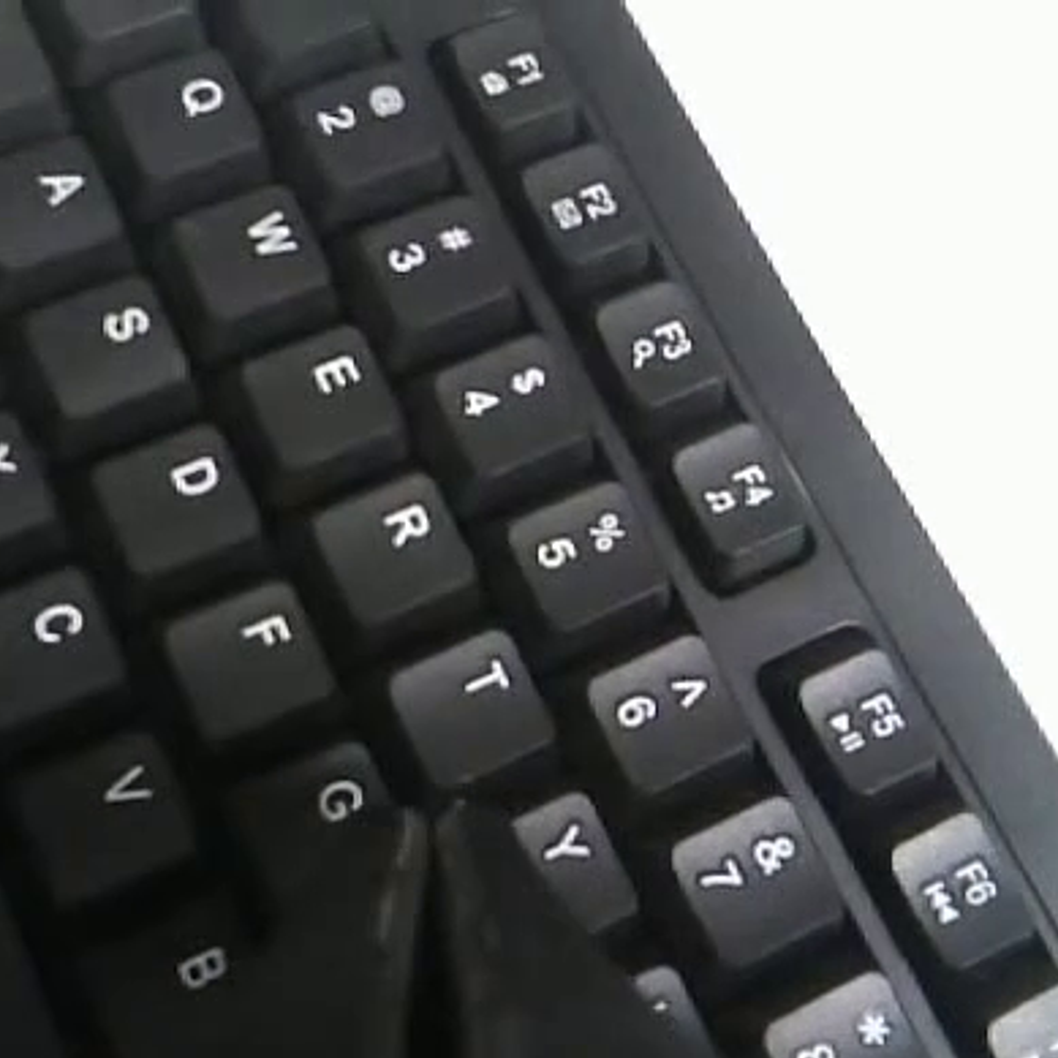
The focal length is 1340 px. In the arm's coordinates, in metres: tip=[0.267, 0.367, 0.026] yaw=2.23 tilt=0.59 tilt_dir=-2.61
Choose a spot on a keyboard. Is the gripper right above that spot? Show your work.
Keyboard: at (145, 441)
Spot straight below the gripper: (415, 969)
Error right in the image ≈ -0.030 m
Error up in the image ≈ 0.055 m
Image right, in the arm's axes = (cos(yaw), sin(yaw)) = (cos(2.23), sin(2.23)) = (-0.612, 0.790)
Image up, in the arm's axes = (-sin(yaw), cos(yaw)) = (-0.790, -0.612)
Move = error right × image right + error up × image up = -0.030 × (-0.612, 0.790) + 0.055 × (-0.790, -0.612) = (-0.025, -0.057) m
Target = tip + move = (0.267, 0.367) + (-0.025, -0.057) = (0.242, 0.310) m
Distance to move = √((-0.025)² + (-0.057)²) = 0.062 m
Lined up (within 0.02 m)? 0.062 ≥ 0.02, so no
